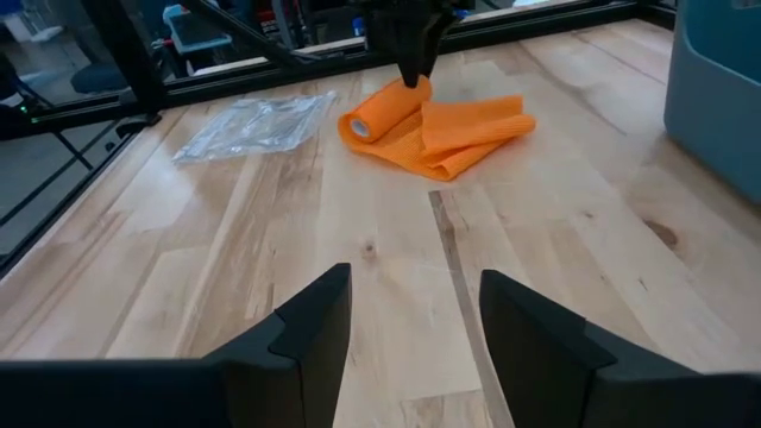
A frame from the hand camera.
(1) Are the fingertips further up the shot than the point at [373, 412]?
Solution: yes
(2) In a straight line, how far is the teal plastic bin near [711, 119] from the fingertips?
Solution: about 26.8cm
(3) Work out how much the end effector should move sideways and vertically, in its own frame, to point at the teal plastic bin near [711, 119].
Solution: 20.9cm to the right; 2.6cm up
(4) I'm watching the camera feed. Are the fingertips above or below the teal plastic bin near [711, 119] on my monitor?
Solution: below
